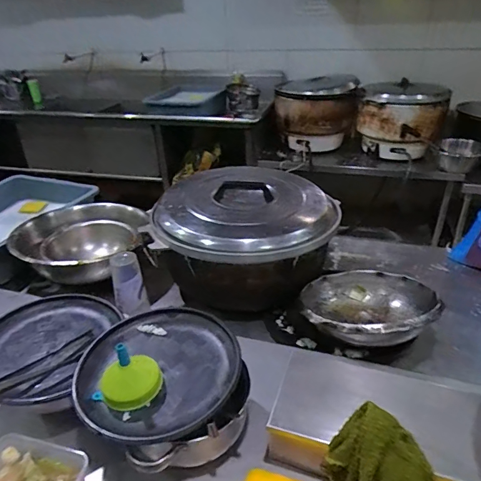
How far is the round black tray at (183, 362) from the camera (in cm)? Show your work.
Opposite edges: (73, 377), (240, 376)
Real size ≈ 25.9 cm
Size in the image = sqrt((240 - 73)^2 + (377 - 376)^2) = 167 px
Focal length ≈ 410 px
Depth = focal length * real size / size in the image = 410 * 25.9 / 167 = 63.6 cm
